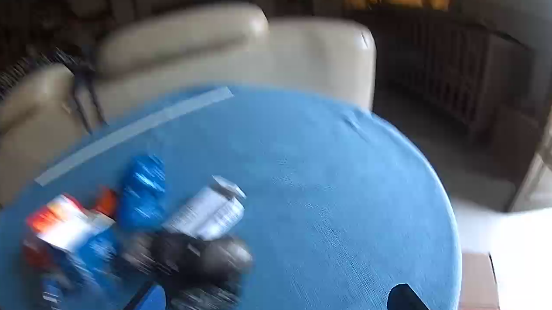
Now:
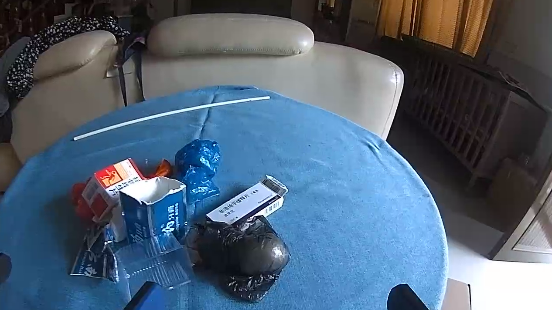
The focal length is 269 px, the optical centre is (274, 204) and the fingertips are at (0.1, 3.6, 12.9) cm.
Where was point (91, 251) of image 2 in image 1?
[45, 301]
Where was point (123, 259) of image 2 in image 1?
[73, 306]
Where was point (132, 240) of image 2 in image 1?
[78, 286]
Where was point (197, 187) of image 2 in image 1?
[143, 211]
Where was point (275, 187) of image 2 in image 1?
[224, 190]
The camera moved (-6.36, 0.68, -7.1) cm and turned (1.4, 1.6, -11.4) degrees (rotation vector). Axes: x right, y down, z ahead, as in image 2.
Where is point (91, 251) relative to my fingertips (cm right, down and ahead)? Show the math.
Match in image 1: (45, 301)
Lens distortion: too large to triangulate
Depth by eye ≈ 27.0 cm
Right of the camera ≈ -22.5 cm
Down from the camera ≈ 5.7 cm
Offset = (right, down, depth) - fingertips = (-22.5, 5.7, 27.0) - (0.1, 3.6, 12.9) = (-22.6, 2.1, 14.1) cm
If I closed now, would that point be between the fingertips? no
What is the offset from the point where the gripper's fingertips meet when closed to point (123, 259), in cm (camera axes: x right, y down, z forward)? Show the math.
Match in image 1: (73, 306)
Lens distortion: too large to triangulate
Depth by eye ≈ 28.7 cm
Right of the camera ≈ -18.5 cm
Down from the camera ≈ 6.8 cm
Offset = (right, down, depth) - fingertips = (-18.5, 6.8, 28.7) - (0.1, 3.6, 12.9) = (-18.6, 3.2, 15.8) cm
If I closed now, would that point be between the fingertips? no
